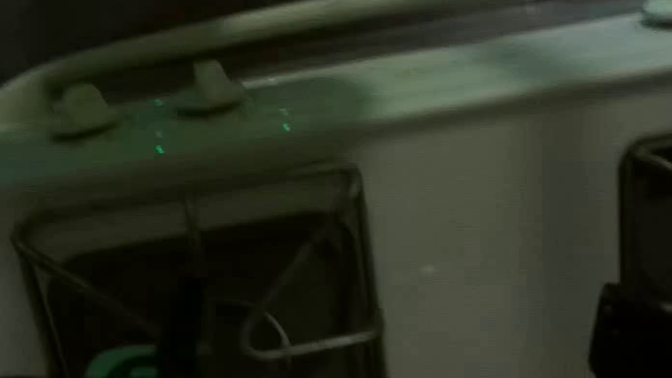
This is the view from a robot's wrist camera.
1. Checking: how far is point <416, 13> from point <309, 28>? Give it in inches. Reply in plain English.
Estimated: 4.3 inches.
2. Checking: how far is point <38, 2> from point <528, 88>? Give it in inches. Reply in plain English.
Estimated: 56.8 inches.
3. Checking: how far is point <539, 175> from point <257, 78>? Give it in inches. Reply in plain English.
Estimated: 10.1 inches.
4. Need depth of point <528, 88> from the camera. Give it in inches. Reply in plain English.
Estimated at 20.6 inches.
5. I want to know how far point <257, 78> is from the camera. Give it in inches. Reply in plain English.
Roughly 24.8 inches from the viewpoint.
